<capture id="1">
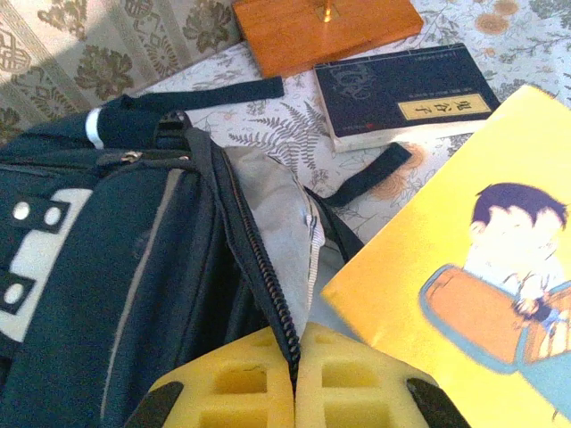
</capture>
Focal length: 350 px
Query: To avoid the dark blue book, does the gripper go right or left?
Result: left
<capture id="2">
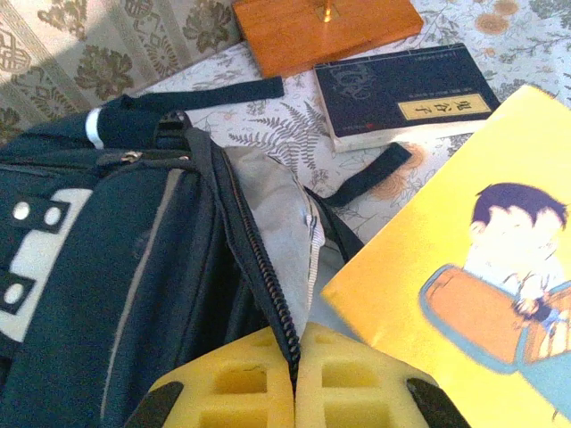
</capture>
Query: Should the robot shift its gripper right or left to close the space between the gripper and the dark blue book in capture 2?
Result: right
